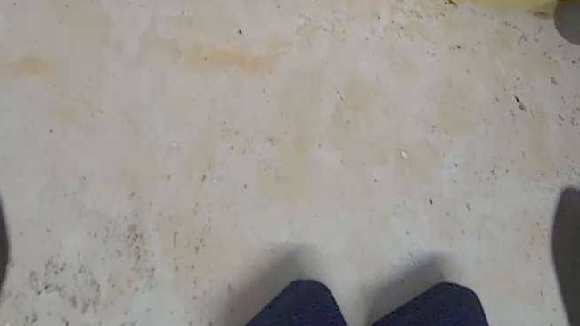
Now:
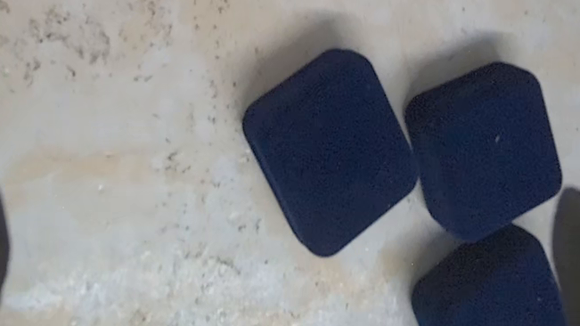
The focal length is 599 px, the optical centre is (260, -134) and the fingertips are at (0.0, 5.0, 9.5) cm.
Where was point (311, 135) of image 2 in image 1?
out of view
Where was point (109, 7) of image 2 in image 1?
[99, 254]
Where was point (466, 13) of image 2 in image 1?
[410, 236]
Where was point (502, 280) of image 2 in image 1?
out of view
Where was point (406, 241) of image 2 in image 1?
out of view
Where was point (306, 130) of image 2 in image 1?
out of view
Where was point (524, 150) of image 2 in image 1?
out of view
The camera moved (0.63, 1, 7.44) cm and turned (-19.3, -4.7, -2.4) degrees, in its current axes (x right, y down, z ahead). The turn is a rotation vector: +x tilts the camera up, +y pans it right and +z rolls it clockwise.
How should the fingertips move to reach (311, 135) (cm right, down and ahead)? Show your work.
Same point in image 1: out of view, so can't triangulate
Depth by eye ≈ 22.4 cm
Right of the camera ≈ 1.9 cm
Down from the camera ≈ 9.4 cm
Offset = (right, down, depth) − fingertips = (1.9, 9.4, 22.4) − (0.0, 5.0, 9.5) = (1.9, 4.4, 12.9) cm
Between the fingers? no
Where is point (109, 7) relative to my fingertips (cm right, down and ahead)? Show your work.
Same point in image 1: (99, 254)
Lens distortion: small
With the camera's turn undone = (99, 254) rotated by (19.3, 4.7, 2.4) degrees = (159, 2)
Parallax in x = 159 − 109 = 50 px
Pixels from centre = 159 − 260 = -101 px
Depth = (focal length × move right − pixels from centre × move ahead) / parallax = (599 × 0.63 − (-101) × 7.44) / 50 = (377.37 − (-751.44)) / 50 = 1128.81 / 50 = 22.6 cm
Right of the camera ≈ -5.7 cm
Down from the camera ≈ 5.0 cm
Offset = (right, down, depth) − fingertips = (-5.7, 5.0, 22.6) − (0.0, 5.0, 9.5) = (-5.7, 0.0, 13.1) cm
Between the fingers? no
